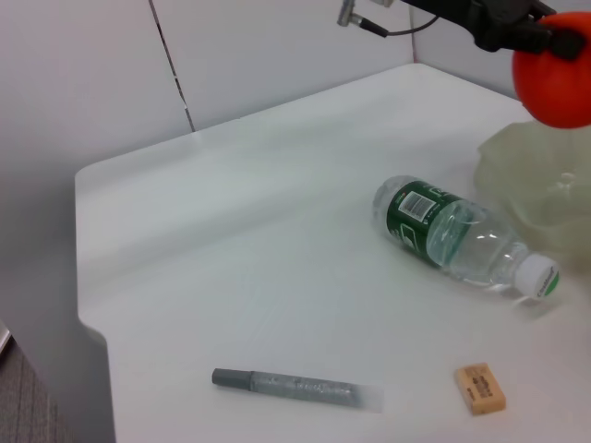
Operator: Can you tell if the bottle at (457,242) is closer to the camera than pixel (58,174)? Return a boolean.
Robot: true
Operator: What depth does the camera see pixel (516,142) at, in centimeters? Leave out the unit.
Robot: 57
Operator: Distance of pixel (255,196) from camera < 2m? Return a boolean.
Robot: true
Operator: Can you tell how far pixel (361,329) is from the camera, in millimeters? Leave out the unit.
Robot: 455
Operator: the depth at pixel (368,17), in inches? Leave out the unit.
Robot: 36
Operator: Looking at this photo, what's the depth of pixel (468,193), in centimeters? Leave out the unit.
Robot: 60
